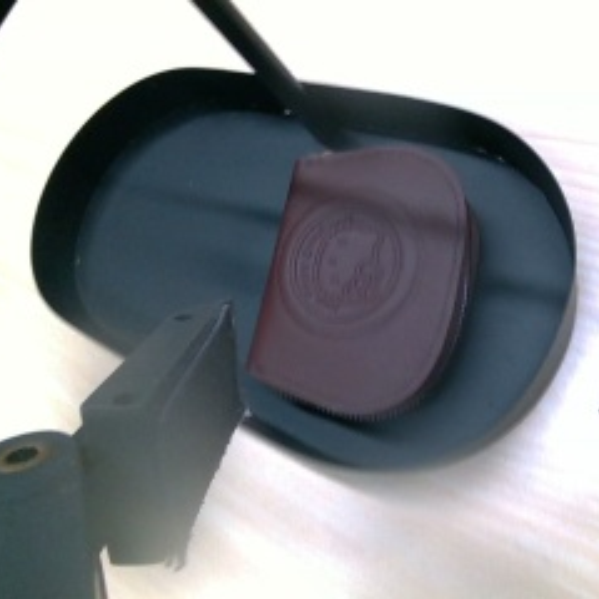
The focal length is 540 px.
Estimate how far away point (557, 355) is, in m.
0.198
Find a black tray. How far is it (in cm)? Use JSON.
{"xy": [155, 228], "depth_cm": 30.7}
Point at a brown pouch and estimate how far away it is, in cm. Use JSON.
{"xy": [373, 270], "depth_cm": 20.8}
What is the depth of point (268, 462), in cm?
23.4
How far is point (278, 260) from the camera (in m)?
0.227
